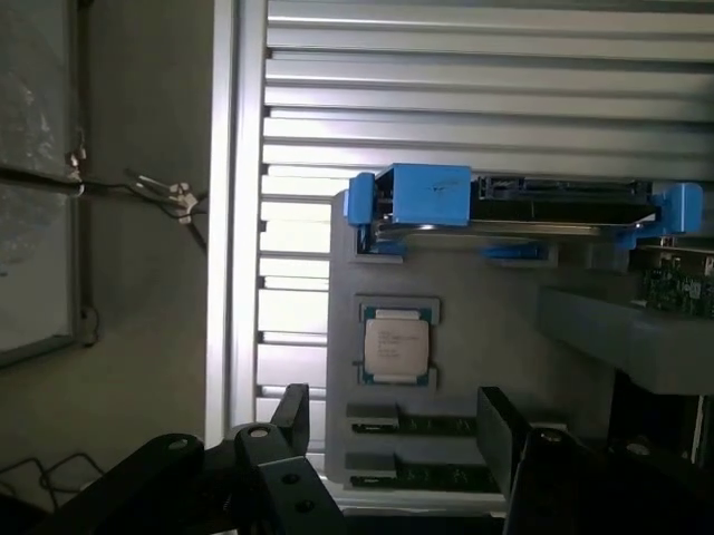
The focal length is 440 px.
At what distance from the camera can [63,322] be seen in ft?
3.448

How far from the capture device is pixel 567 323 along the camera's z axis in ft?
0.822

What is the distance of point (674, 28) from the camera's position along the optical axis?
297 millimetres

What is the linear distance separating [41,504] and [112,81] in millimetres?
1175

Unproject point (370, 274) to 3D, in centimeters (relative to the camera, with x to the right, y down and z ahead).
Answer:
(1.0, 0.1, 30.5)

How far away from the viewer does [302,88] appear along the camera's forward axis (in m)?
0.307

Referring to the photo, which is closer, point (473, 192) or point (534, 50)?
point (473, 192)

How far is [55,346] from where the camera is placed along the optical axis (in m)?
1.011

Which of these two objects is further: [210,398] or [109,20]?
[109,20]

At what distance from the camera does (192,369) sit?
1166mm

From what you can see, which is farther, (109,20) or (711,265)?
(109,20)

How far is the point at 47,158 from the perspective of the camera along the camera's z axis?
3.246 feet

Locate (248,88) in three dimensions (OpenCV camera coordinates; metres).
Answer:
(-0.076, -0.129, 0.306)

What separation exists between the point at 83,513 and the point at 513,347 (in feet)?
0.915

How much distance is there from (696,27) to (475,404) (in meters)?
0.299

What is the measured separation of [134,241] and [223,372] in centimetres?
98.2

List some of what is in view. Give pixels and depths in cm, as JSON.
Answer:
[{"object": "cpu", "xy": [394, 342], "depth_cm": 29.3}, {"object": "hard drive", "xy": [508, 201], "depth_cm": 15.2}]

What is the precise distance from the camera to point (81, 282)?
1.167 meters
